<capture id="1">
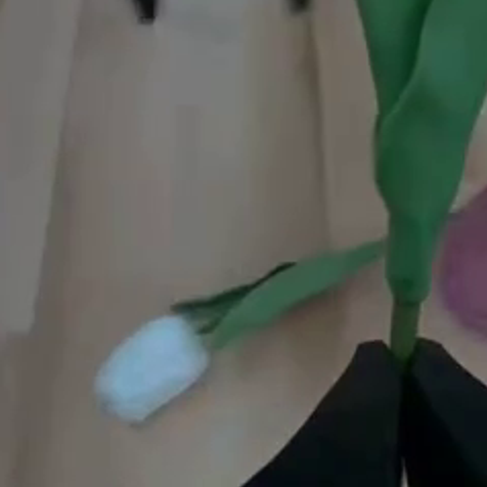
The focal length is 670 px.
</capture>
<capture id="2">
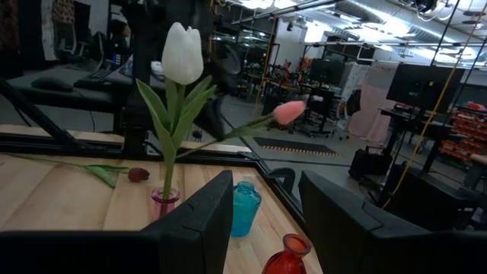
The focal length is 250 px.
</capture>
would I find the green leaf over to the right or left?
left
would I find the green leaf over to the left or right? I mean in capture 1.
right
